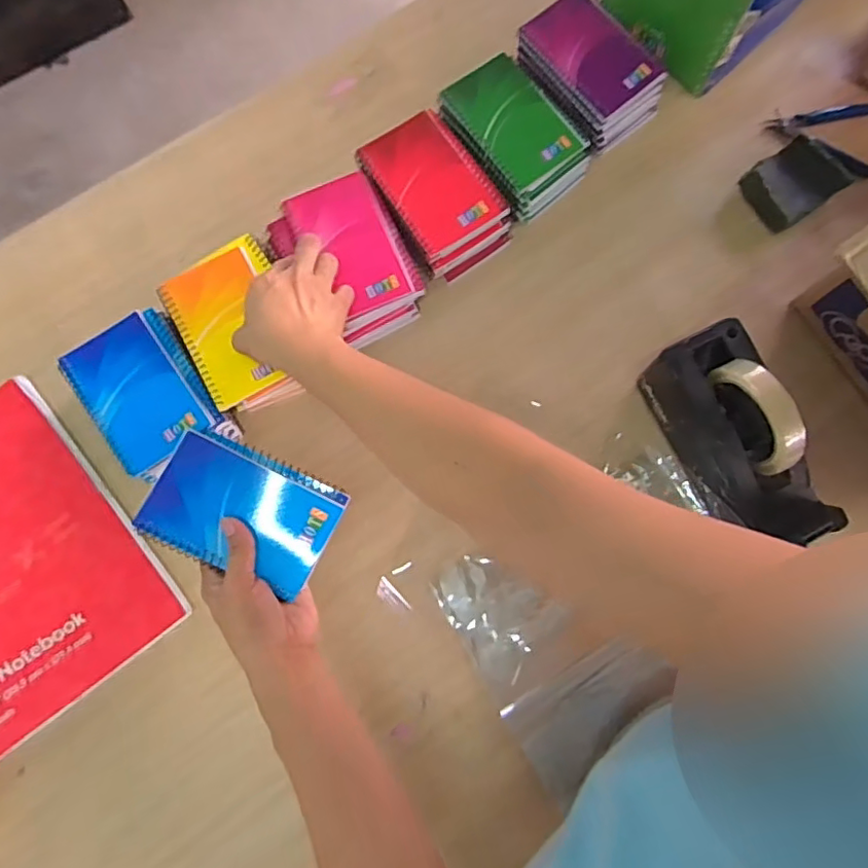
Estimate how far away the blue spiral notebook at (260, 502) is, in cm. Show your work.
Edge pixels: (160, 474), (322, 553)
Actual span: about 13.8 cm
Span in pixels = sqrt((322 - 160)^2 + (553 - 474)^2) = 180 px
Focal length: about 600 px
Distance from the camera = focal length * actual span / span in pixels = 600 * 13.8 / 180 = 46.0 cm
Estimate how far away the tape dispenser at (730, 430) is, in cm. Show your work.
Edge pixels: (685, 338), (801, 545)
Actual span: about 20.2 cm
Span in pixels = sqrt((801 - 685)^2 + (545 - 338)^2) = 237 px
Distance from the camera = focal length * actual span / span in pixels = 600 * 20.2 / 237 = 51.1 cm
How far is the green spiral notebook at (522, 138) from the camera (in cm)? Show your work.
Edge pixels: (468, 73), (554, 181)
Actual span: about 13.6 cm
Span in pixels = sqrt((554 - 468)^2 + (181 - 73)^2) = 138 px
Distance from the camera = focal length * actual span / span in pixels = 600 * 13.6 / 138 = 59.1 cm
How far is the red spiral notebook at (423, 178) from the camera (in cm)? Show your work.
Edge pixels: (394, 127), (472, 239)
Actual span: about 13.1 cm
Span in pixels = sqrt((472 - 394)^2 + (239 - 127)^2) = 136 px
Distance from the camera = focal length * actual span / span in pixels = 600 * 13.1 / 136 = 57.8 cm
